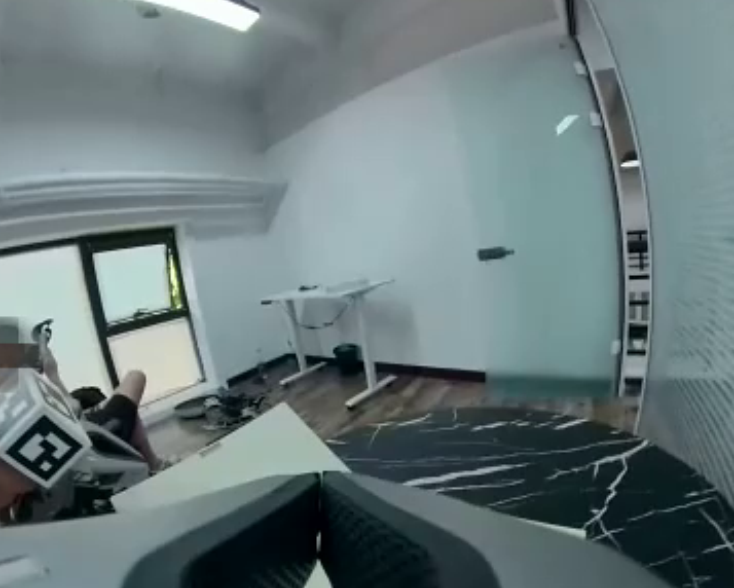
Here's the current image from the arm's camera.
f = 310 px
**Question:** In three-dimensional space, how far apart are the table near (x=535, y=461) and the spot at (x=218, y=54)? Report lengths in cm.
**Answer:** 359

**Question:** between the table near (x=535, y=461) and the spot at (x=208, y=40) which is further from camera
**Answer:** spot at (x=208, y=40)

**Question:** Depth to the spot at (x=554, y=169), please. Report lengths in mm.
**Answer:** 1750

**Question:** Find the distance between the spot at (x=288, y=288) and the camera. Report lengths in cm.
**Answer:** 337

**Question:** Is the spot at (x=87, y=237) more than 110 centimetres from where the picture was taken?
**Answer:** Yes

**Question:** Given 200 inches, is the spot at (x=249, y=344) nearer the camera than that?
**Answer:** Yes

